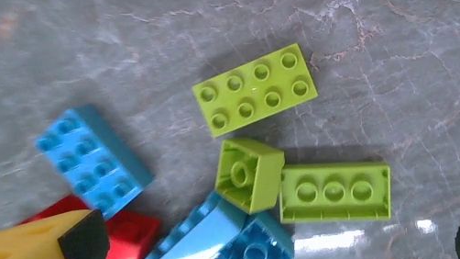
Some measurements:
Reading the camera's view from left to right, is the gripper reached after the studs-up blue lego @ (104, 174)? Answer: Yes.
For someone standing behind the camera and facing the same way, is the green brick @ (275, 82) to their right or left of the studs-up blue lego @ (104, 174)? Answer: Right.
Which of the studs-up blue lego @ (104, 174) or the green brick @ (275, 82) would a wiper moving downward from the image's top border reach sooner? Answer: The green brick.
